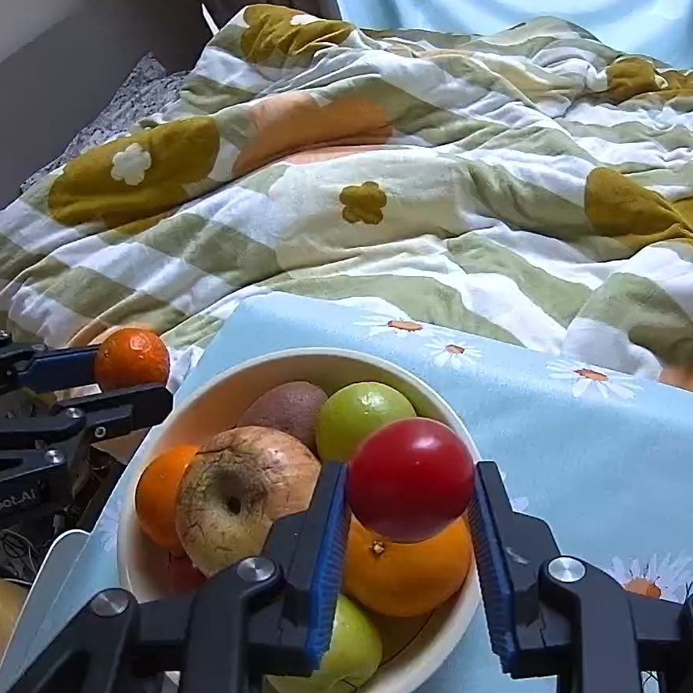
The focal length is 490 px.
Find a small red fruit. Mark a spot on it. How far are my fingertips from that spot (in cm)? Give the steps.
Where the fingertips would meet: at (409, 489), depth ~ 12.9 cm
Small red fruit: at (410, 477), depth ~ 10.1 cm
Forward = object depth - fingertip depth = 10.1 - 12.9 = -2.8 cm
Right of the fingertips ~ 0.0 cm
Down from the fingertips ~ -1.1 cm
Straight-line distance = sqrt(forward**2 + right**2 + down**2) = sqrt((-2.8)**2 + 0.0**2 + (-1.1)**2) = 3.0 cm
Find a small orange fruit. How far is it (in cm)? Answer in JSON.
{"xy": [159, 480], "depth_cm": 21.8}
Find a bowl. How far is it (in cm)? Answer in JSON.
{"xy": [414, 645], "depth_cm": 18.8}
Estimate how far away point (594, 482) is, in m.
0.237
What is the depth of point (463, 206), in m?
0.616
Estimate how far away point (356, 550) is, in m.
0.185
